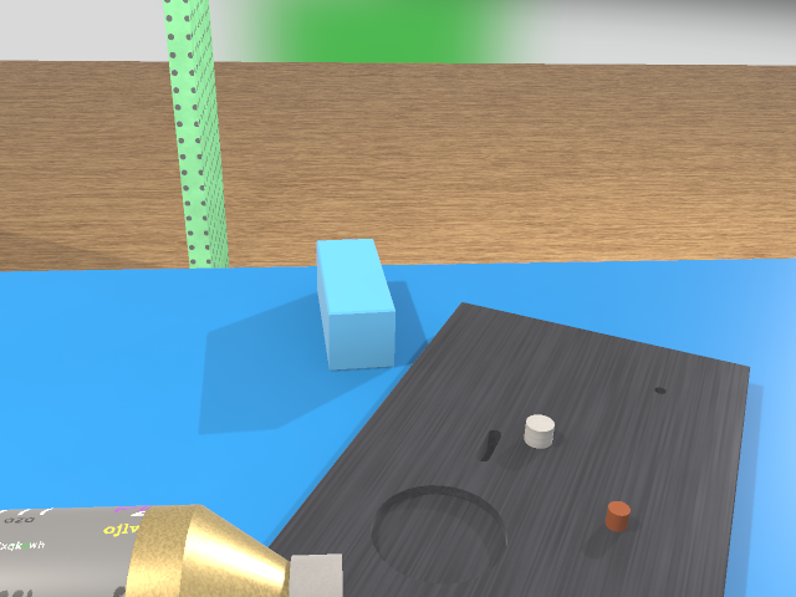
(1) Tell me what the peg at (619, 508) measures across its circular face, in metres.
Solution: 0.007 m
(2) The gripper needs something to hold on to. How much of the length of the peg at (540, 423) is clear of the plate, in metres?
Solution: 0.008 m
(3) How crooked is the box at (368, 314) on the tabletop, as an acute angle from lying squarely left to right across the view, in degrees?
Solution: 81 deg
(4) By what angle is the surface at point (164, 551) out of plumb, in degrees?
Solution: 83 deg
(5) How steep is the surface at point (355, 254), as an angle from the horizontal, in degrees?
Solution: 0 deg
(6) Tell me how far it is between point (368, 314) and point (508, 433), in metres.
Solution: 0.082 m
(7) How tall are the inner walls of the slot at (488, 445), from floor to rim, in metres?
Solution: 0.009 m
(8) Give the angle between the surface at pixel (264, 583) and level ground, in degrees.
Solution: 36 deg
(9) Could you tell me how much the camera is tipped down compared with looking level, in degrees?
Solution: 28 deg
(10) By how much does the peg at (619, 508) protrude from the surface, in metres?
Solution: 0.007 m
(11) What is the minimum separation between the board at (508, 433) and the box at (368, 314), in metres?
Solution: 0.013 m
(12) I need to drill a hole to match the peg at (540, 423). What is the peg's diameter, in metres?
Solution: 0.010 m
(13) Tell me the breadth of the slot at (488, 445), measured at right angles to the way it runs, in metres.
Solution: 0.005 m
